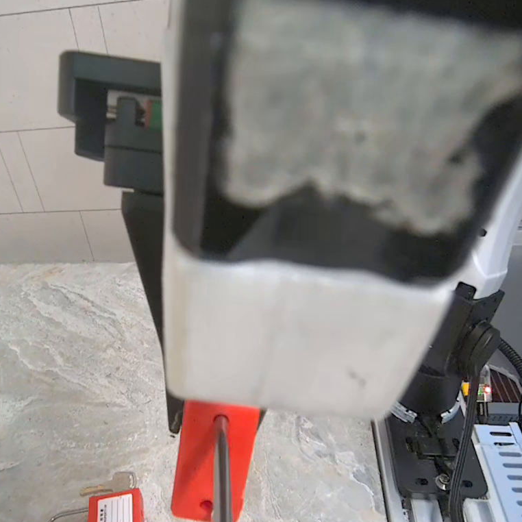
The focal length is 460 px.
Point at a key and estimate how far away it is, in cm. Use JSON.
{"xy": [124, 481], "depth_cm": 43.9}
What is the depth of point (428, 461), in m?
0.408
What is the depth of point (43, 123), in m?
0.663
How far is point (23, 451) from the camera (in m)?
0.479
